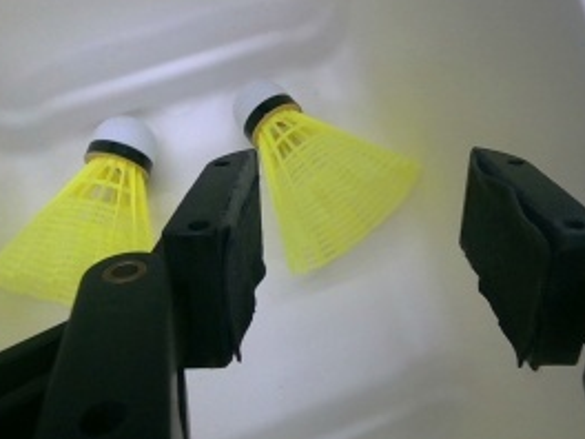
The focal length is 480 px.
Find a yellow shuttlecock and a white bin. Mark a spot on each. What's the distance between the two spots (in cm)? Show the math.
Yellow shuttlecock: at (89, 225), depth ~ 17.5 cm
White bin: at (422, 38), depth ~ 24.3 cm
Gap in the image plane ~ 16.2 cm
Depth gap = 24.3 - 17.5 = 6.8 cm
Total distance = sqrt(gap in the image plane**2 + depth gap**2) = sqrt(16.2**2 + 6.8**2) = 17.6 cm
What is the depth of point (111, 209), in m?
0.180
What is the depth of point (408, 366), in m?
0.220
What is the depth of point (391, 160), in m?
0.195
